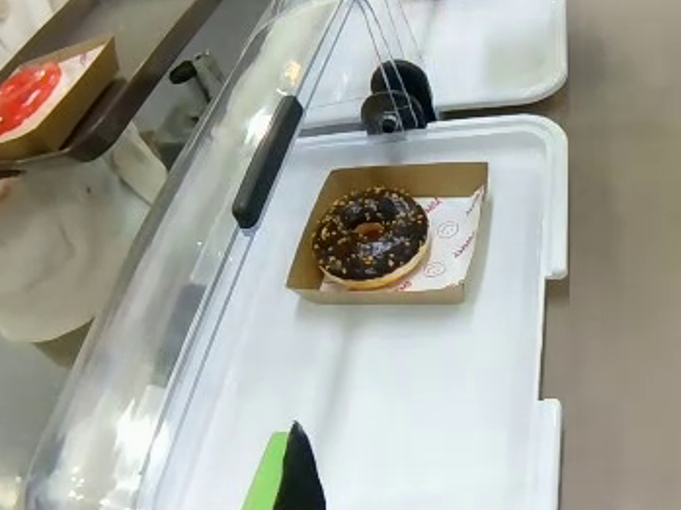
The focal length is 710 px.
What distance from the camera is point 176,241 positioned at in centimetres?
37.6

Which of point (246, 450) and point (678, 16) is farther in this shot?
point (678, 16)

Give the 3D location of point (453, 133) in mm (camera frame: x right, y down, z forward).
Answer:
(98, -106, 608)

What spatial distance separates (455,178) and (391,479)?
25.4 centimetres

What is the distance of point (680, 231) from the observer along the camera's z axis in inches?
19.30

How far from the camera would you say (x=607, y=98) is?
2.003 feet

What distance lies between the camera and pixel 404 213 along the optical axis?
1.823 ft

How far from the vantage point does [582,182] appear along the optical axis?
553 millimetres

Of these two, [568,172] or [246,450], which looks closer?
[246,450]

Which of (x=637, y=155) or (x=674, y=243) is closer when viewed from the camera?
(x=674, y=243)

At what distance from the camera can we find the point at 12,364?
199.2cm

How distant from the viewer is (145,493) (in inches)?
11.44

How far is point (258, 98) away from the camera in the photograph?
424mm

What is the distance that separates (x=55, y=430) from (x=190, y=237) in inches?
4.88

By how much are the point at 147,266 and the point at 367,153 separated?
29.5 centimetres

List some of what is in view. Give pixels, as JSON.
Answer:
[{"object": "red donut", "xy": [20, 98]}]

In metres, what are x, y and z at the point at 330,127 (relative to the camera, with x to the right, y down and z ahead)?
(-0.011, -0.123, 0.685)

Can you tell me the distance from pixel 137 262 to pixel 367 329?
19.3 centimetres
